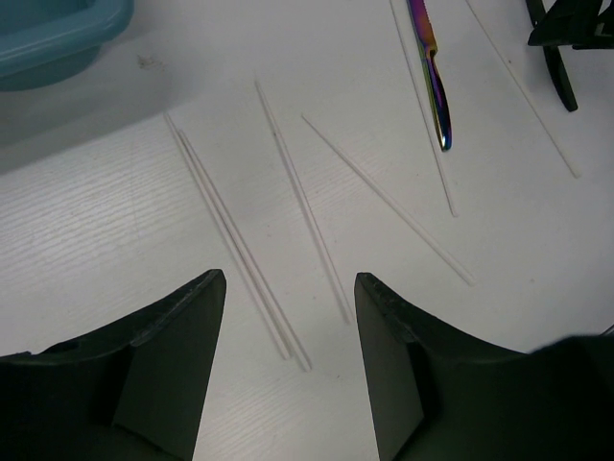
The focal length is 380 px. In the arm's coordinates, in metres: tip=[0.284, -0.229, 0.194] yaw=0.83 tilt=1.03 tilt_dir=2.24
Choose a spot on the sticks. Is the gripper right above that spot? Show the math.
Sticks: pixel (235, 245)
Where the gripper would land: (245, 281)
Gap right in the image ≈ -0.009 m
Gap up in the image ≈ 0.029 m
Image right, in the arm's axes = (cos(yaw), sin(yaw)) = (cos(0.83), sin(0.83)) = (0.675, 0.738)
Image up, in the arm's axes = (-sin(yaw), cos(yaw)) = (-0.738, 0.675)
Move = gap right * image right + gap up * image up = -0.009 * (0.675, 0.738) + 0.029 * (-0.738, 0.675) = (-0.027, 0.013) m
Target = tip + move = (0.284, -0.229) + (-0.027, 0.013) = (0.257, -0.216) m
Distance to move = sqrt((-0.027)^2 + 0.013^2) = 0.030 m
Lined up (within 0.02 m)? 0.030 >= 0.02, so no
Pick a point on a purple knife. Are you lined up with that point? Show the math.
Purple knife: pixel (431, 76)
Where the gripper would land: (245, 281)
Gap right in the image ≈ 0.177 m
Gap up in the image ≈ 0.202 m
Image right, in the arm's axes = (cos(yaw), sin(yaw)) = (cos(0.83), sin(0.83)) = (0.675, 0.738)
Image up, in the arm's axes = (-sin(yaw), cos(yaw)) = (-0.738, 0.675)
Move = gap right * image right + gap up * image up = 0.177 * (0.675, 0.738) + 0.202 * (-0.738, 0.675) = (-0.030, 0.267) m
Target = tip + move = (0.284, -0.229) + (-0.030, 0.267) = (0.254, 0.038) m
Distance to move = sqrt((-0.030)^2 + 0.267^2) = 0.269 m
Lined up (within 0.02 m)? 0.269 >= 0.02, so no
